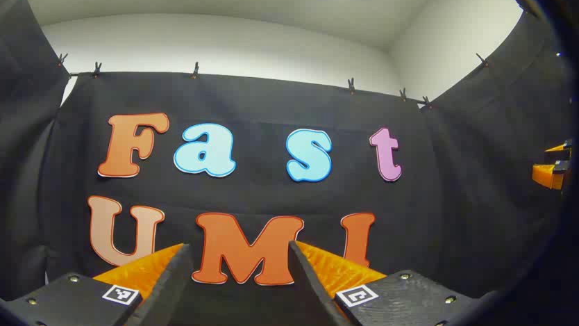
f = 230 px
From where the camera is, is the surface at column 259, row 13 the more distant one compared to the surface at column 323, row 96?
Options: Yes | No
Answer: Yes
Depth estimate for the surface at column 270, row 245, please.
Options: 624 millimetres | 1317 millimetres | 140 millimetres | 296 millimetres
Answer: 624 millimetres
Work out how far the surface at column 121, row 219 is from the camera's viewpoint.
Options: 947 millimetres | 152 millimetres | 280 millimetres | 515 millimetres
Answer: 515 millimetres
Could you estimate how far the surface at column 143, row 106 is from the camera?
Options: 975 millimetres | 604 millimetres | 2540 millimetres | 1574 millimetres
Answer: 604 millimetres
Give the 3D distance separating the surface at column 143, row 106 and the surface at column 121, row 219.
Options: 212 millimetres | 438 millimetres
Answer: 438 millimetres
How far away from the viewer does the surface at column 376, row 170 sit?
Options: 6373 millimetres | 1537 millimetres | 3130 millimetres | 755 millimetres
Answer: 755 millimetres
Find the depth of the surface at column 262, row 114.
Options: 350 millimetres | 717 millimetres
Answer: 717 millimetres
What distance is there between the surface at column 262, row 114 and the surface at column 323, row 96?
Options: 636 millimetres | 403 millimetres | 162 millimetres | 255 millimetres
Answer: 255 millimetres
